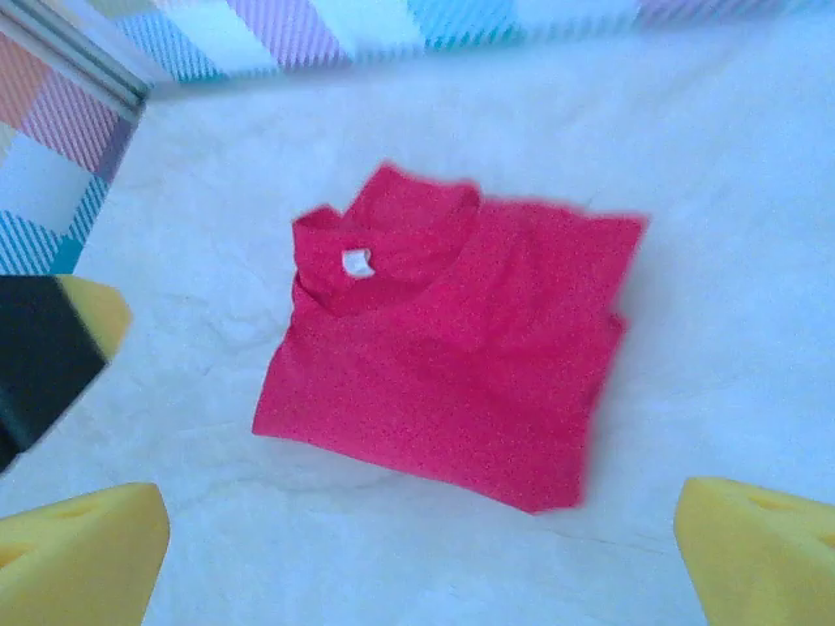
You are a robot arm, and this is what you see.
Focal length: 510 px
Question: For the next grasp on the t-shirt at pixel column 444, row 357, shift left or shift right?
Answer: right

Question: How far forward, along the gripper's axis, is the t-shirt from the tips of the jaws? [mm]
Answer: approx. 185 mm

